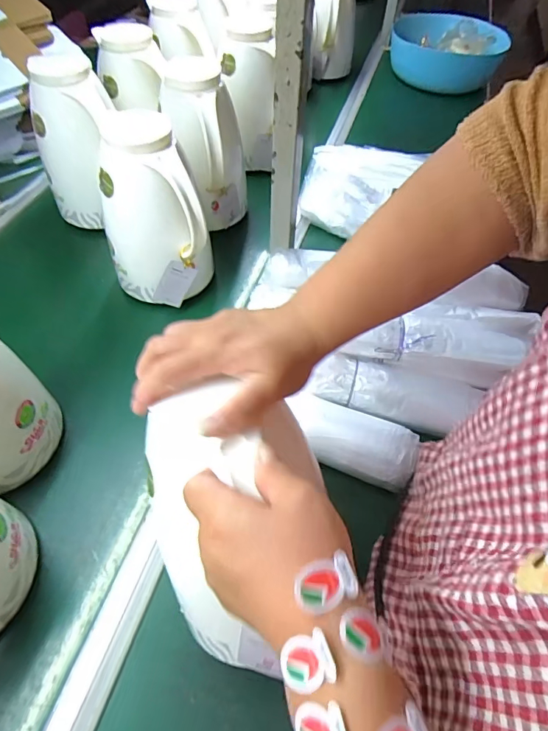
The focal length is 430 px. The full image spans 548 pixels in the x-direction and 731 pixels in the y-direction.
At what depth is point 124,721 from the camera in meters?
0.399

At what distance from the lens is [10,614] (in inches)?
16.93

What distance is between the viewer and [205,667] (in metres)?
0.424

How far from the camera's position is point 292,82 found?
1.546 ft

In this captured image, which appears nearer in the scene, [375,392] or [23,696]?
[23,696]

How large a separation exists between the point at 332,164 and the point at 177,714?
939 millimetres

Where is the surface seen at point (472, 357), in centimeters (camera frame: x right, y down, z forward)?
(26.0, -1.0, 56.5)

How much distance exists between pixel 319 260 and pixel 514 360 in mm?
296

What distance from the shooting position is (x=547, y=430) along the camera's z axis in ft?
0.701

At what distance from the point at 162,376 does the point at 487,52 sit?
1.414 metres

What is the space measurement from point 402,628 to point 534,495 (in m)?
0.166

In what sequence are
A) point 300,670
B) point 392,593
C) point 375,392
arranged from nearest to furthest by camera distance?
point 300,670 < point 392,593 < point 375,392

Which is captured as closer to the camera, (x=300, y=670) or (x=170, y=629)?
(x=300, y=670)

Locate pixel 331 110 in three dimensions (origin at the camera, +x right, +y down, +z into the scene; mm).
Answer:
(178, -785, 1329)

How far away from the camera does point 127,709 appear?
1.323 ft

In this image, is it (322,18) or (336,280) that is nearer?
(336,280)

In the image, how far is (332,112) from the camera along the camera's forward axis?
1.327 metres

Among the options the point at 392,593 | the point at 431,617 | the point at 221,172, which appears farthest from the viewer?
the point at 221,172

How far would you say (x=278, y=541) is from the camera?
0.686ft

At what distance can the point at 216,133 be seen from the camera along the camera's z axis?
27.32 inches

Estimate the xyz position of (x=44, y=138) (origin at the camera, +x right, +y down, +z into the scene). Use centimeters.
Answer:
(-37.4, -36.9, 70.2)

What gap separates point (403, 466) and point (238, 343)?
0.316 metres

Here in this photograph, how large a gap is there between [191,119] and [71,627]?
687 mm
